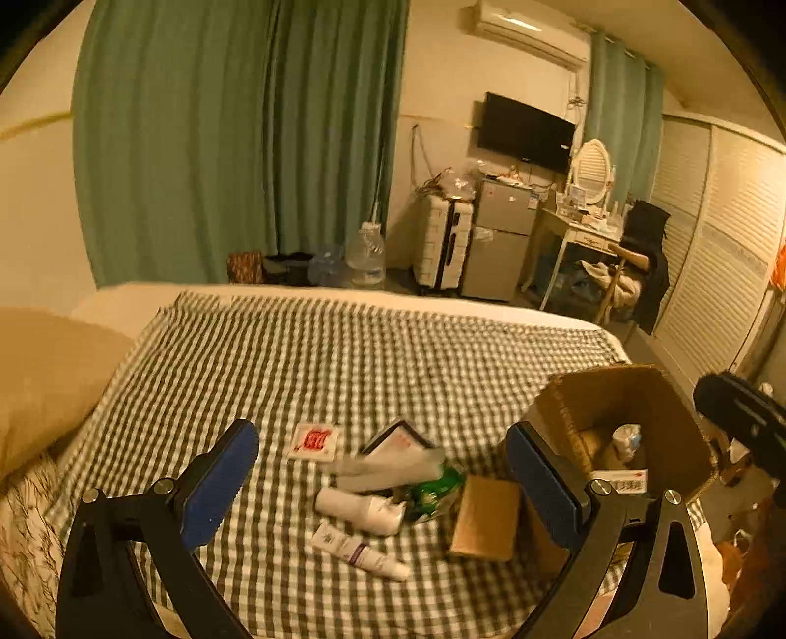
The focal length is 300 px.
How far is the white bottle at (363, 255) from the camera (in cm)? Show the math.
Real size ≈ 22.7 cm
Endpoints: (345, 255), (384, 255)
Size in pixels = 384 - 345 = 39 px
Depth = focal length * real size / size in pixels = 300 * 22.7 / 39 = 174.6 cm
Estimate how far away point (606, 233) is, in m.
1.560
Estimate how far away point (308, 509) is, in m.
0.312
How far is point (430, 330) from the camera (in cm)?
58.6
